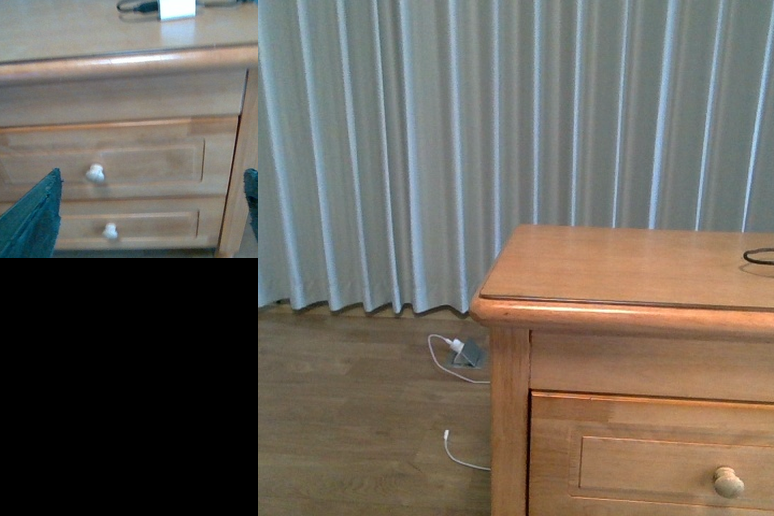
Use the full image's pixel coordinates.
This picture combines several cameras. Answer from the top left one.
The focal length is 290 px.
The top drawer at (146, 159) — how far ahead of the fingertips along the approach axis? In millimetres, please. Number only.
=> 229
